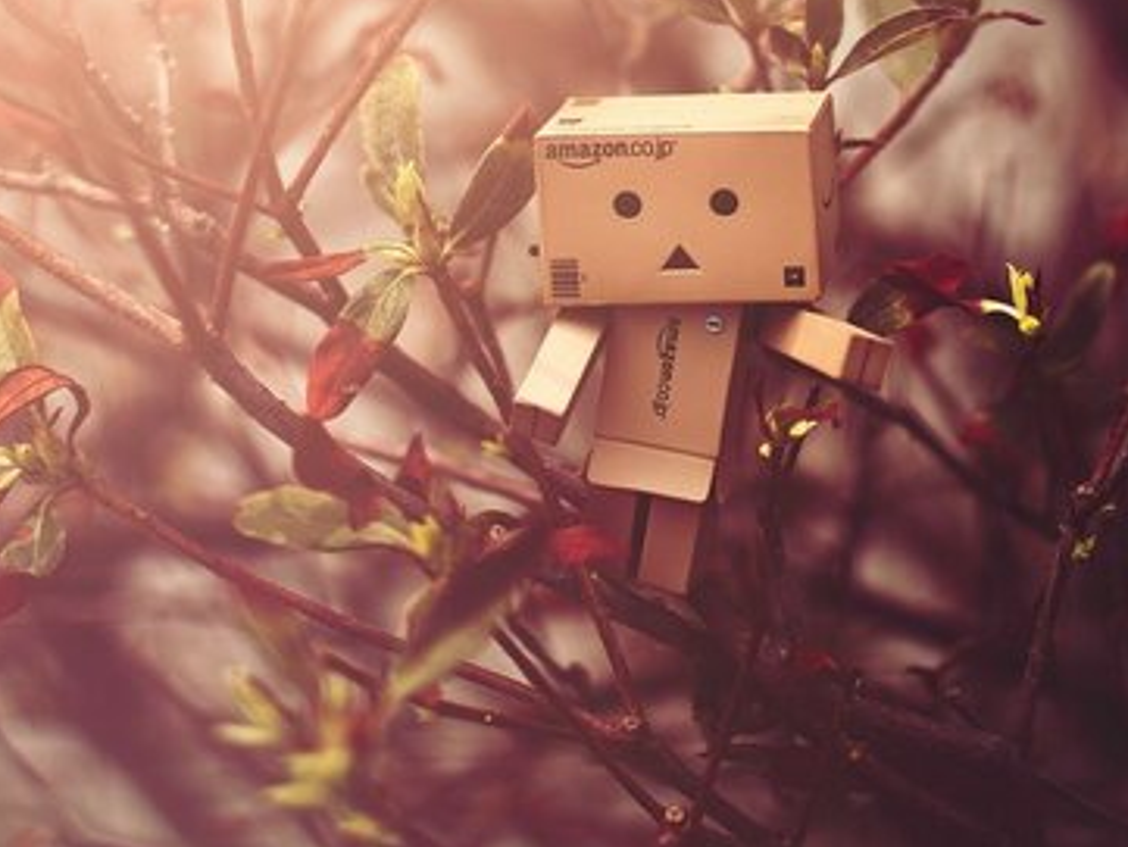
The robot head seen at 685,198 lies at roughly 32 cm from the camera.
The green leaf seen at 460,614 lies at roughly 27 cm from the camera.
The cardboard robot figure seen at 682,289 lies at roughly 32 cm from the camera.
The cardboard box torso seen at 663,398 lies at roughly 33 cm from the camera.
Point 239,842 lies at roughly 44 cm from the camera.
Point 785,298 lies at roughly 32 cm from the camera.
